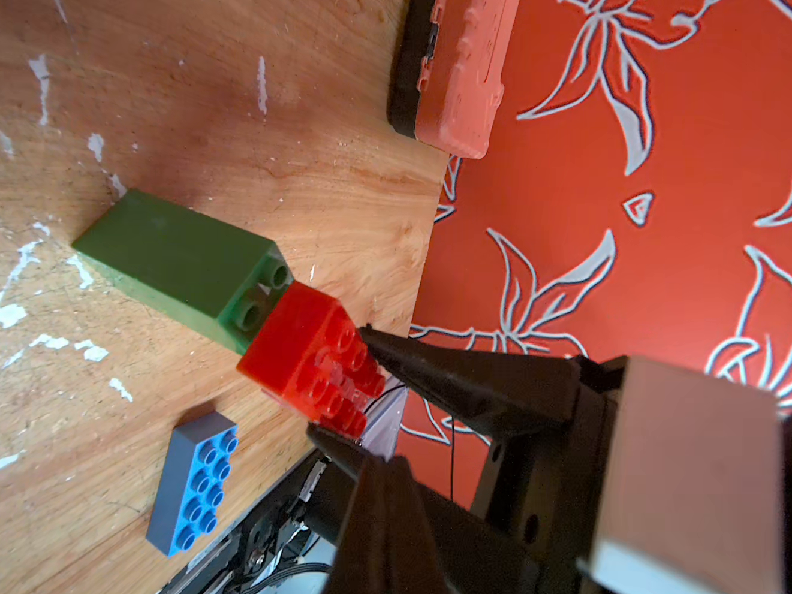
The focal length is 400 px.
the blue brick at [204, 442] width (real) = 36 millimeters
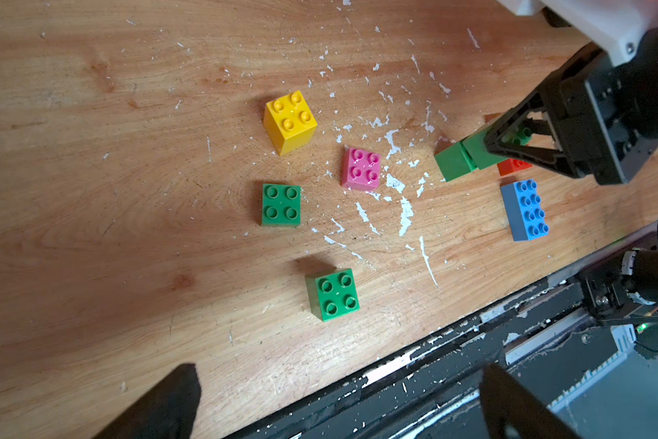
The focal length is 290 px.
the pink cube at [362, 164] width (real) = 35 millimeters
